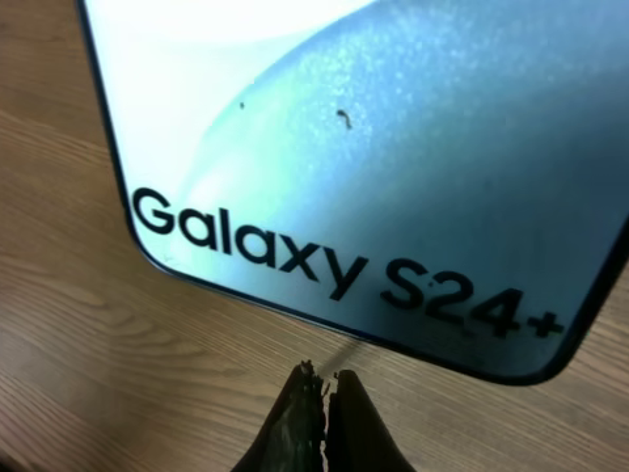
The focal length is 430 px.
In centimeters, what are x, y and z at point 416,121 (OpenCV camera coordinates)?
(1.2, -1.3, 4.9)

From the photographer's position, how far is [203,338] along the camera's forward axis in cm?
43.8

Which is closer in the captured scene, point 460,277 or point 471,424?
point 460,277

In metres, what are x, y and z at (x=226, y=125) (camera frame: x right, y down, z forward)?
(-0.012, -0.015, 0.059)

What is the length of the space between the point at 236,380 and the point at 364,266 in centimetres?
39.2

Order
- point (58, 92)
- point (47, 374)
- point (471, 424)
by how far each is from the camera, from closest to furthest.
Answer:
point (471, 424)
point (47, 374)
point (58, 92)

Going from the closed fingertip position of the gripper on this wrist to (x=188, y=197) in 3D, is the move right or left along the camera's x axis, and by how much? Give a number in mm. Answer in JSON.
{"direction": "left", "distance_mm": 24}

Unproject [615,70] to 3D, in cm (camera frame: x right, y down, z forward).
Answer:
(3.0, -1.6, 4.0)

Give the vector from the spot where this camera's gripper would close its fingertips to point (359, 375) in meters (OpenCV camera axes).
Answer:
(0.037, 0.092, 0.290)

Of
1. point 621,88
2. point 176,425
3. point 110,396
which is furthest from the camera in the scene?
point 110,396

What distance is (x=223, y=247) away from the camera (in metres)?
0.071

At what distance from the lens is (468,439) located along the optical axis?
34.7 cm

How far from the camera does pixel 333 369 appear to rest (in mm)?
393

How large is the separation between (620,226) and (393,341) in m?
0.035

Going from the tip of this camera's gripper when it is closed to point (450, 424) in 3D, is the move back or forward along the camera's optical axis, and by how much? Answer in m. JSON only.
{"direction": "forward", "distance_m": 0.259}

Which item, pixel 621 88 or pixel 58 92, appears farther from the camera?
pixel 58 92

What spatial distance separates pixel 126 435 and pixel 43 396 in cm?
11.8

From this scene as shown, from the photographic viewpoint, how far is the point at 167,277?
0.466 metres

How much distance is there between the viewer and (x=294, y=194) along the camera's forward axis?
0.060 m

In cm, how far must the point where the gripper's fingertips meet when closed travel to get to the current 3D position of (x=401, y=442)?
31.2

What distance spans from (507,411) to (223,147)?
365 mm

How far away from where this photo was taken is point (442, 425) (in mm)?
355

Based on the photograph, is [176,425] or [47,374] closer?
[176,425]

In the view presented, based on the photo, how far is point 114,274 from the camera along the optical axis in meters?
0.488

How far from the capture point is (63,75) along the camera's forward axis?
1.884 feet

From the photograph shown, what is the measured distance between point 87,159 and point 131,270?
16.2 cm
